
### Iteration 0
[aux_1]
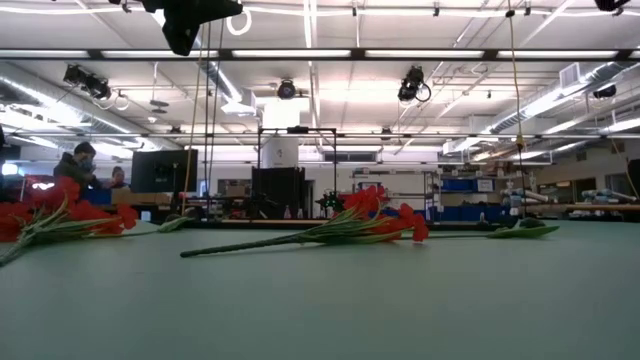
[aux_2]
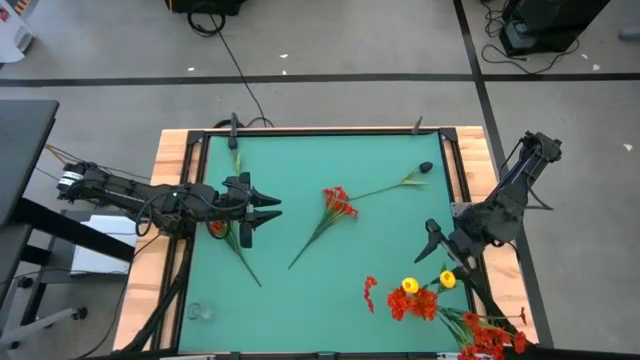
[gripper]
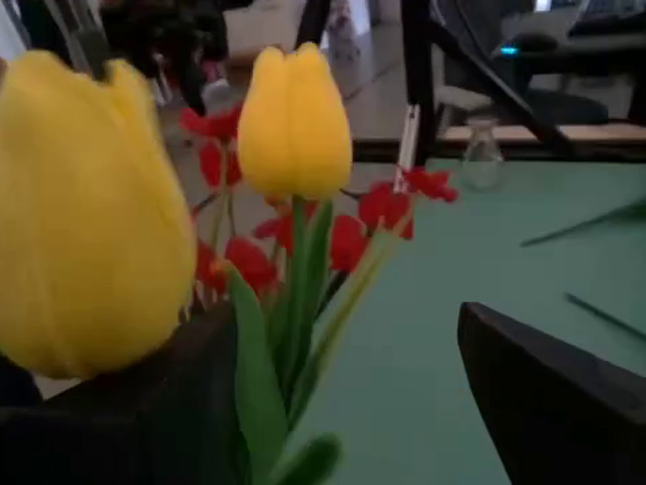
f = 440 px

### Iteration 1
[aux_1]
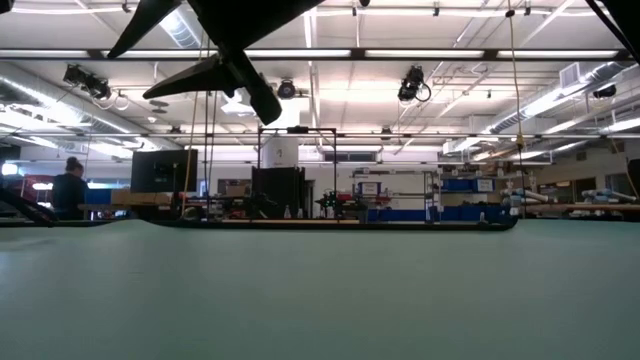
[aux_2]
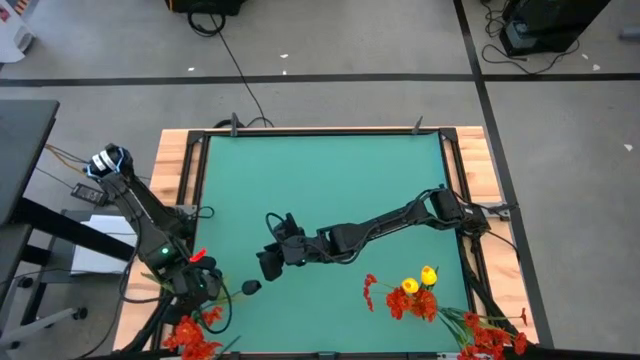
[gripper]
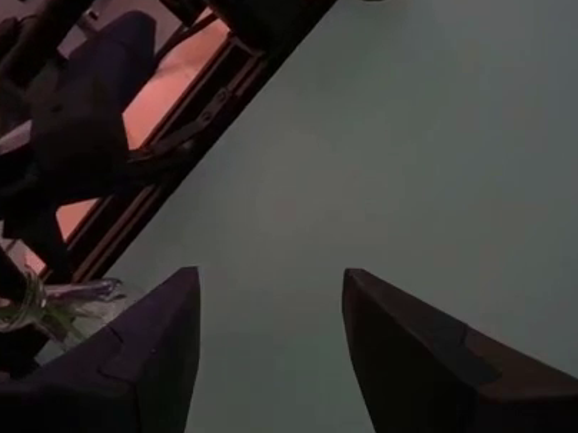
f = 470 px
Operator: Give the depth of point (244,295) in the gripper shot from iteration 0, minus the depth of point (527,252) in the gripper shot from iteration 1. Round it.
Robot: -10 centimeters.
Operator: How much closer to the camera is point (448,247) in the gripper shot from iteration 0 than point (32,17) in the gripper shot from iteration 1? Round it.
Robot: 14 centimeters.
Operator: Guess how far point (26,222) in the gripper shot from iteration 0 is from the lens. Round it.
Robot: 6 centimeters.
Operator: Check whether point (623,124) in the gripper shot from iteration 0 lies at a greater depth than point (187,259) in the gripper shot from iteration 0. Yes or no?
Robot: Yes.
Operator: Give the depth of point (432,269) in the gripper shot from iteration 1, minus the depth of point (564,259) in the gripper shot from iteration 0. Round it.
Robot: -26 centimeters.
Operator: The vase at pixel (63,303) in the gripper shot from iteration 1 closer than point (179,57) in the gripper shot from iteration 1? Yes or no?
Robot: Yes.
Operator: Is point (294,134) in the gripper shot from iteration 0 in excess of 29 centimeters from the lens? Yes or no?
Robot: No.
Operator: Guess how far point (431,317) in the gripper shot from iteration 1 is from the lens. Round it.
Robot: 8 centimeters.
